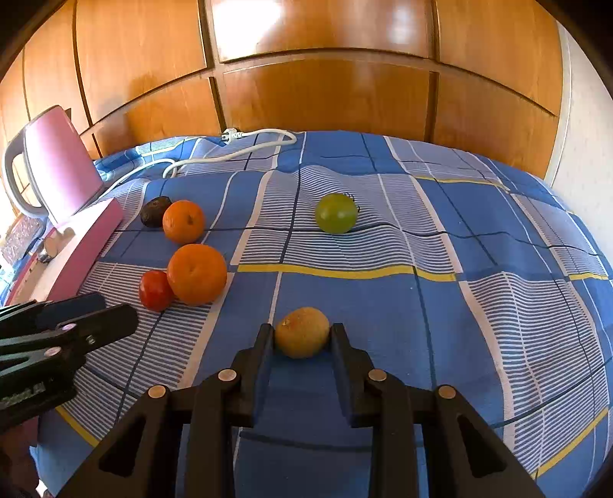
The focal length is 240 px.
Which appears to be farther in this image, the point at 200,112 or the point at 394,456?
the point at 200,112

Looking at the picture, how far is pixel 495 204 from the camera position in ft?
0.655

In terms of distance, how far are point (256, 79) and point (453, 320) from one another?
441 mm

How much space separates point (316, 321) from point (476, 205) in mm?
229

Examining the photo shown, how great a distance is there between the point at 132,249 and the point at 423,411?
0.263m

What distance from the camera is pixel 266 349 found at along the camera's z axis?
0.318 feet

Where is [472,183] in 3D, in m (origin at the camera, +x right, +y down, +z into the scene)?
(0.223, -0.109, 0.233)

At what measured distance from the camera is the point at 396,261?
15.9 centimetres

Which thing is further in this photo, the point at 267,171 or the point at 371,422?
the point at 267,171

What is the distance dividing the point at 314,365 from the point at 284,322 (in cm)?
2.7

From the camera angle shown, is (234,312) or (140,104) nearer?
(234,312)

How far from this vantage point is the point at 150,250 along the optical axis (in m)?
0.192

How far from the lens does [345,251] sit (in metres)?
0.170

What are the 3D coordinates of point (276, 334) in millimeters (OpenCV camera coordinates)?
(-12, 33, 114)

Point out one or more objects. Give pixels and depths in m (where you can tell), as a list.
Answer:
- pink kettle (57, 168)
- small yellow-brown fruit (302, 331): 0.108 m

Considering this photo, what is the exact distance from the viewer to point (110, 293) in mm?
156

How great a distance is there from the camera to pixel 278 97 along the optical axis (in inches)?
13.17

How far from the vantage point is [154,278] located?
0.135 m
